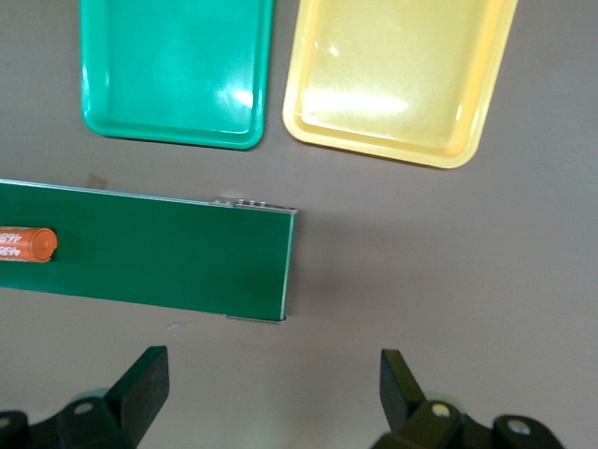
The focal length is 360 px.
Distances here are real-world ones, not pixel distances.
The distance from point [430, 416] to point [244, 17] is 20.6 inches.
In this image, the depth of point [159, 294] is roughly 19.5 inches.
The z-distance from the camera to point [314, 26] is 18.9 inches.
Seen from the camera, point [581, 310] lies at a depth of 21.7 inches.
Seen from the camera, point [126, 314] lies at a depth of 22.9 inches.
